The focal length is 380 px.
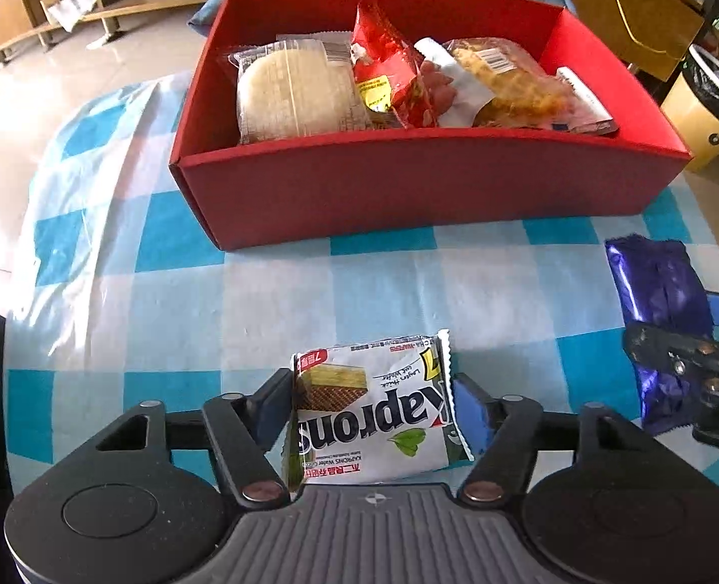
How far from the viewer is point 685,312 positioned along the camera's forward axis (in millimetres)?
135

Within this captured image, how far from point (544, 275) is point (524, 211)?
3.8 centimetres

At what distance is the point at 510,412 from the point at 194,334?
0.147m

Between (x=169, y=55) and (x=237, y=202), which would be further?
(x=169, y=55)

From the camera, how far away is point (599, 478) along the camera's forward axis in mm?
55

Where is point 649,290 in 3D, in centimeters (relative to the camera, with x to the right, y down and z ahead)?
(13.8, -0.1, 14.1)

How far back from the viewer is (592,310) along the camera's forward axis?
18.5 centimetres

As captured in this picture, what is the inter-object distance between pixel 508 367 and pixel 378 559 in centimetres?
14.5

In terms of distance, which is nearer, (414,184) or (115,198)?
(414,184)

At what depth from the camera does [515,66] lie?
0.198 metres

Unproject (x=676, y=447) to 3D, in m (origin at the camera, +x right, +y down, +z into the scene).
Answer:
(0.193, 0.096, 0.154)

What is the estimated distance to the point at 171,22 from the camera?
2.474 ft

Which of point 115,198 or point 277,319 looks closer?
point 277,319

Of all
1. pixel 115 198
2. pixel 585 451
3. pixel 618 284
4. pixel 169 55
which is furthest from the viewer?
pixel 169 55

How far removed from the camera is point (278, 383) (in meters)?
0.129

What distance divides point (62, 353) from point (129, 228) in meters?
0.086

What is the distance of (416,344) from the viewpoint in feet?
0.487

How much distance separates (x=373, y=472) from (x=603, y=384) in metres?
0.134

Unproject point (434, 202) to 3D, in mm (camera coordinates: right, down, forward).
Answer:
(37, -44, 179)

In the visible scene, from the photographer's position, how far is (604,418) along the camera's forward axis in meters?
0.078

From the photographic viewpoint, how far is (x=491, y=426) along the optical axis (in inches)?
3.96

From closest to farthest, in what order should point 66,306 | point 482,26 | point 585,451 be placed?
point 585,451 < point 66,306 < point 482,26

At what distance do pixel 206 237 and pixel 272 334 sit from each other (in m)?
0.069
